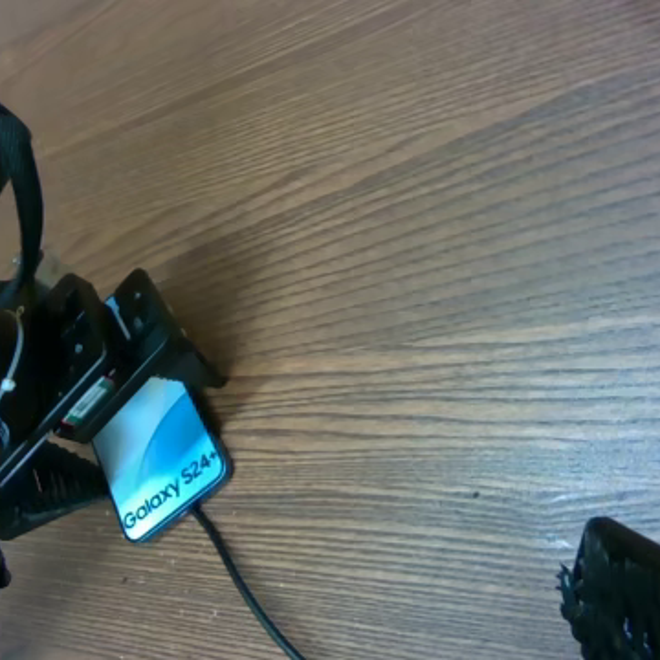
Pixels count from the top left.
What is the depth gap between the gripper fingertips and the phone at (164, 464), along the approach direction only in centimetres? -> Approx. 20 cm.
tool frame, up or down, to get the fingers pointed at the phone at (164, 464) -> Down.
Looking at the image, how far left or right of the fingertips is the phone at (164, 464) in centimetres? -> Left by 7 cm.
